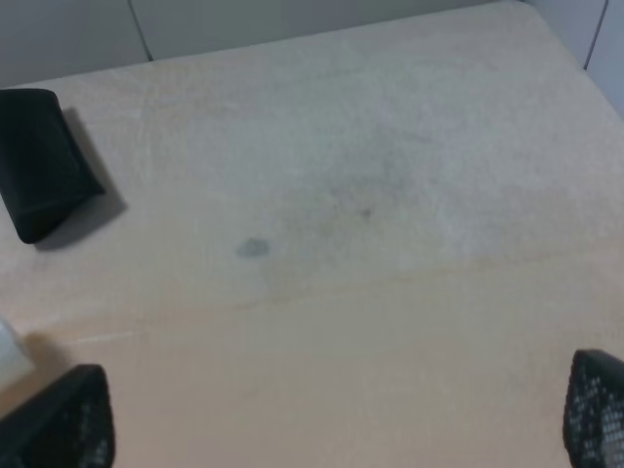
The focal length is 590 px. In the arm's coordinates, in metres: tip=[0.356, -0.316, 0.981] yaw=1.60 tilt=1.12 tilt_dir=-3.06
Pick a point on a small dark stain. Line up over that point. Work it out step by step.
Small dark stain: pixel (252, 249)
Going straight down, the gripper lands: below the picture
Error right in the picture ≈ -0.076 m
Error up in the picture ≈ 0.245 m
Picture right, in the arm's axes = (cos(yaw), sin(yaw)) = (cos(1.60), sin(1.60)) = (-0.029, 1.000)
Picture up, in the arm's axes = (-sin(yaw), cos(yaw)) = (-1.000, -0.029)
Move = error right * picture right + error up * picture up = -0.076 * (-0.029, 1.000) + 0.245 * (-1.000, -0.029) = (-0.243, -0.083) m
Target = tip + move = (0.356, -0.316) + (-0.243, -0.083) = (0.113, -0.399) m
Distance to move = sqrt((-0.243)^2 + (-0.083)^2) = 0.257 m
Lined up to begin with (within 0.02 m)? 0.257 >= 0.02, so no
